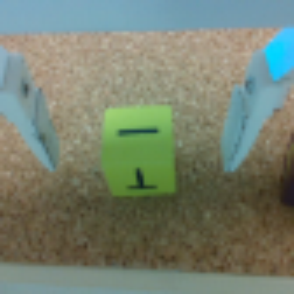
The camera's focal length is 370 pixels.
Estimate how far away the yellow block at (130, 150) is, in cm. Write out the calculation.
Real size ≈ 3.1 cm
Edge pixels: (103, 150), (173, 150)
Size in pixels = 173 − 103 = 70 px
Distance from the camera = focal length × real size ÷ size in pixels = 370 × 3.1 ÷ 70 = 16.4 cm
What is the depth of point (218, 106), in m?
0.232
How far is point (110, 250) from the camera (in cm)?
18.5
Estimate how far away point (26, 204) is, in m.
0.202
